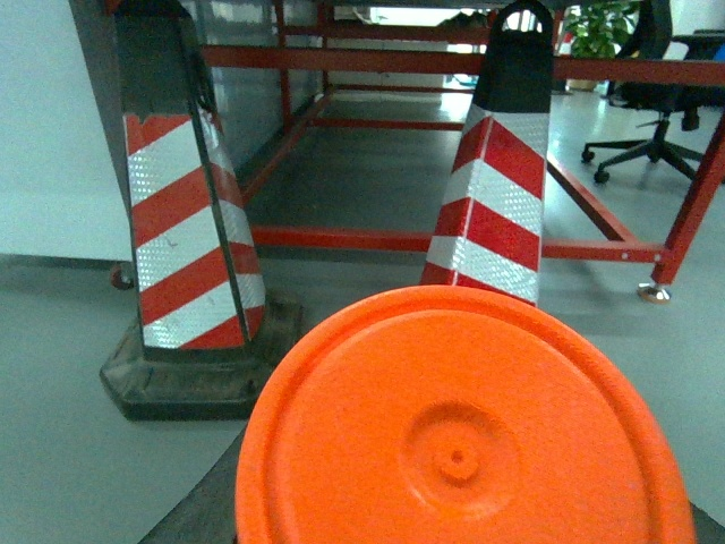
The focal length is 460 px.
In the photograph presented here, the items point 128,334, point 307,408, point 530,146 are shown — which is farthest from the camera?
point 128,334

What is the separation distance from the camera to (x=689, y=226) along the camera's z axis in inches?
43.37

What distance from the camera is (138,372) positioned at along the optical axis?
0.830m

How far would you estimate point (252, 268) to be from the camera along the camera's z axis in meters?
0.872

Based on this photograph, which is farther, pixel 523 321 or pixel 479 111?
pixel 479 111

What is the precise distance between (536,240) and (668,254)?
0.584 m

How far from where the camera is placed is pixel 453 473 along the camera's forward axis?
71 mm

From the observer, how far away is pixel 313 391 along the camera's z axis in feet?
0.229

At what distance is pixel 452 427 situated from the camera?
73 mm

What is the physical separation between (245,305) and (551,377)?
0.800m

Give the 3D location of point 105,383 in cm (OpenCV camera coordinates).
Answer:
(-48.4, 18.5, 82.5)

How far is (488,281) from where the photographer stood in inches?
31.91

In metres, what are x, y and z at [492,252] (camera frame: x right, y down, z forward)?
(0.207, -0.052, 0.792)

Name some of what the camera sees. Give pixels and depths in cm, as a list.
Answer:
- orange round capacitor [459, 436]: 7.3 cm

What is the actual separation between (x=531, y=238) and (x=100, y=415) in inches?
33.03

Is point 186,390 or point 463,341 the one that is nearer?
point 463,341

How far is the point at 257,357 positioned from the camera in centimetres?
87.1

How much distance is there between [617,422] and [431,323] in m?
0.031
